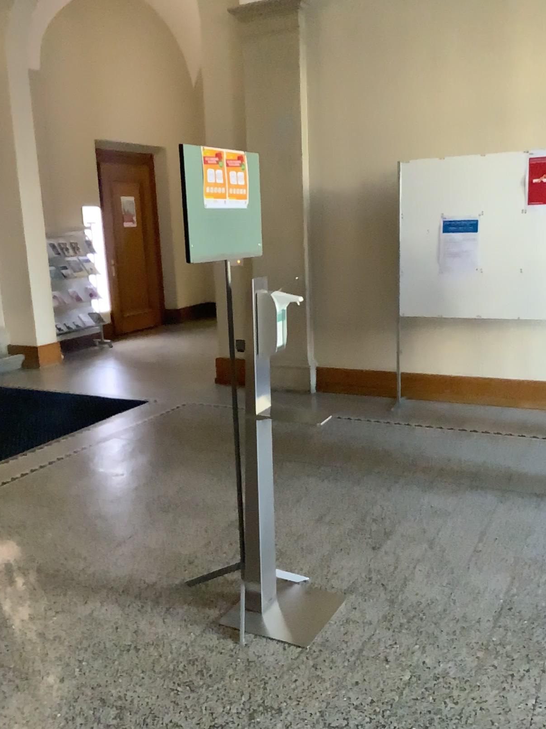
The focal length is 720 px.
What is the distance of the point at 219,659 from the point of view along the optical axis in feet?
8.50

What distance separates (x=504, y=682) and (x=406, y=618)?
1.54 ft

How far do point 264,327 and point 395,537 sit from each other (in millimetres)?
1442

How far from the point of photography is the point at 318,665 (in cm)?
253

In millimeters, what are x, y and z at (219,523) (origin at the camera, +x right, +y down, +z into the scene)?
(-275, 828, 3758)

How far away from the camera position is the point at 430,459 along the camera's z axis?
15.0 feet

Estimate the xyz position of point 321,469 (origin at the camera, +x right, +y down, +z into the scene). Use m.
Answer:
(0.30, 0.64, 4.44)

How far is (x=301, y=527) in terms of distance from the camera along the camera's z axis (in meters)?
3.63

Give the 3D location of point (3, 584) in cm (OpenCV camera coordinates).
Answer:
(-119, 97, 317)

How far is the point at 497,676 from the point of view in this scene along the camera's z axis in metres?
2.46

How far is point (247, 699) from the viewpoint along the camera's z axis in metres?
2.37

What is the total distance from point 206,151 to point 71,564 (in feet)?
6.47

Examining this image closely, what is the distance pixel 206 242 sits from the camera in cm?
272

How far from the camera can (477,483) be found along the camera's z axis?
4.17 meters

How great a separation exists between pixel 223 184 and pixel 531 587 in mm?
2045

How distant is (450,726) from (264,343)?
1379mm

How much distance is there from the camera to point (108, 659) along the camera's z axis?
260 centimetres
